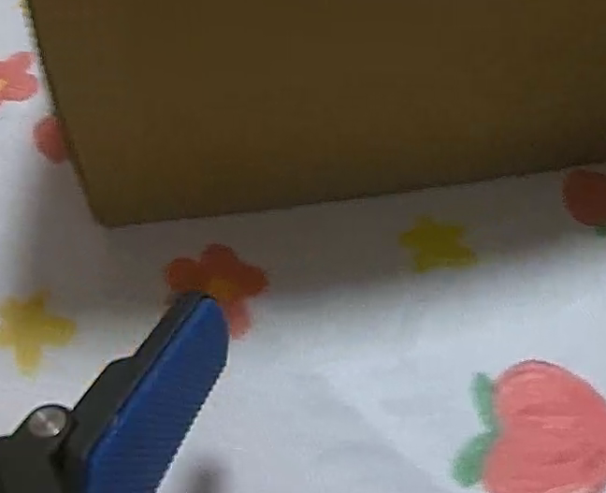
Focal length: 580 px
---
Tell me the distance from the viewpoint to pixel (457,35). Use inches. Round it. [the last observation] about 6 in
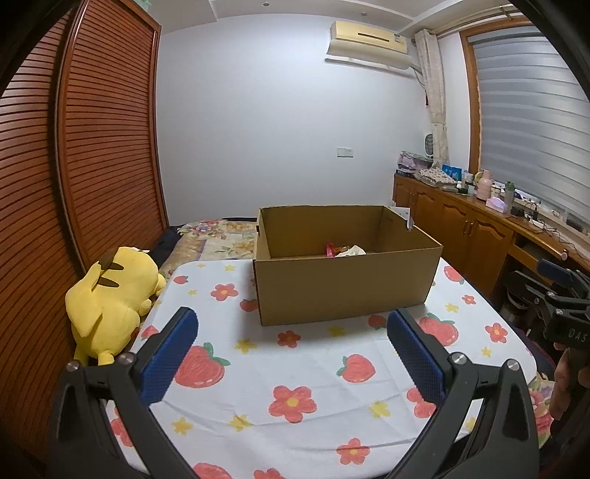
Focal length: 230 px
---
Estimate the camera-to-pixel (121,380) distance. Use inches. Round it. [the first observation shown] about 4 in
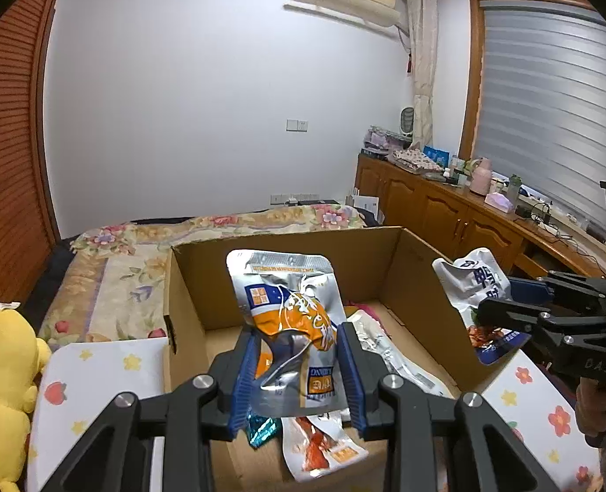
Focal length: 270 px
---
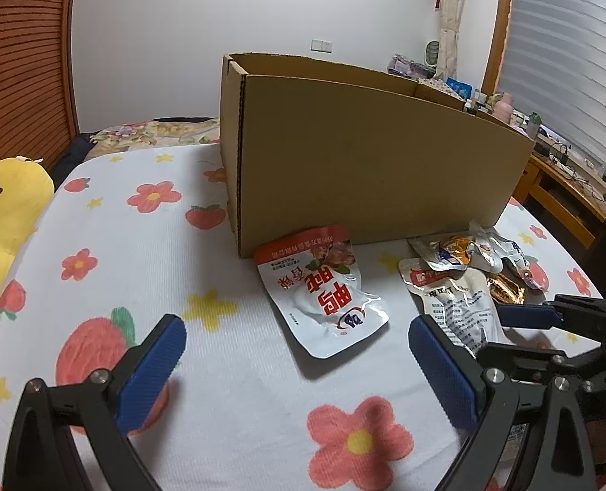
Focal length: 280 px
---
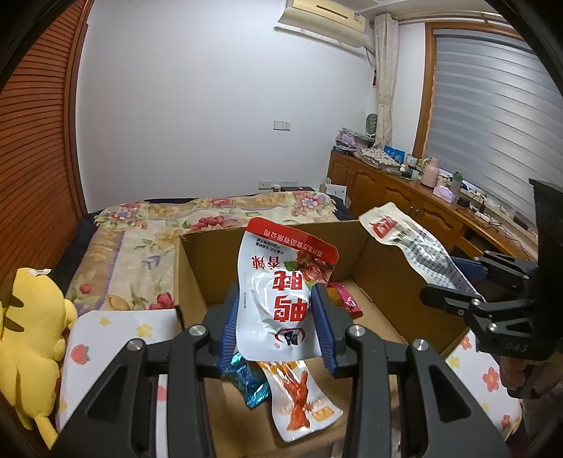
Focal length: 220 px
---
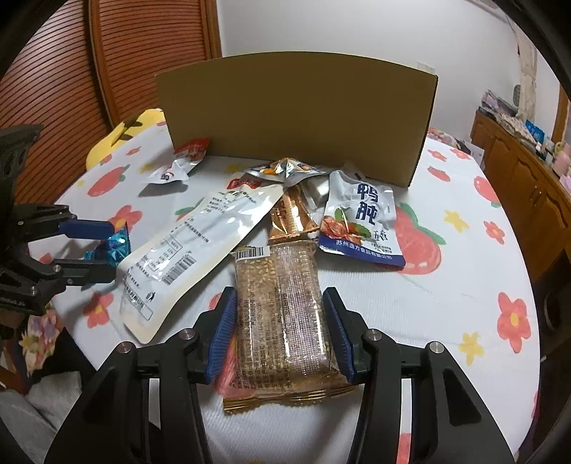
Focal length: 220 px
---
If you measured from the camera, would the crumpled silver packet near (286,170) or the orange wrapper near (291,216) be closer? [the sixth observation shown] the orange wrapper
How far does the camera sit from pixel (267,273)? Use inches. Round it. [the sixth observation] about 4 in
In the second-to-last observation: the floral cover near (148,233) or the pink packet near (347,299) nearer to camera the pink packet
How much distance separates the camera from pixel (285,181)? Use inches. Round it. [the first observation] about 8 in
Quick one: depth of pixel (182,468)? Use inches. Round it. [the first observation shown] about 6 in
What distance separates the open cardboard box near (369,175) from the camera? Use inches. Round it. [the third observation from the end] about 7 in
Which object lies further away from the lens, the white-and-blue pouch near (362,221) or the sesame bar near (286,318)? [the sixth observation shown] the white-and-blue pouch
